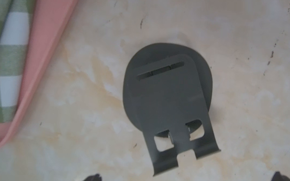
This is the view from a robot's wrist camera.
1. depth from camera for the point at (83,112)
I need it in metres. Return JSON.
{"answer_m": 0.179}
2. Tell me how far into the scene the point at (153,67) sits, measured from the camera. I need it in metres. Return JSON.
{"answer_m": 0.151}
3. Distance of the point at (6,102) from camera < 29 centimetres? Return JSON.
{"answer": true}
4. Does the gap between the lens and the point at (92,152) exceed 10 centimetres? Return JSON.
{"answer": true}
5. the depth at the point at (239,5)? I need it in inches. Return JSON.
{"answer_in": 5.8}
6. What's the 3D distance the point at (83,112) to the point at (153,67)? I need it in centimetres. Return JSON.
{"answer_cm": 7.5}
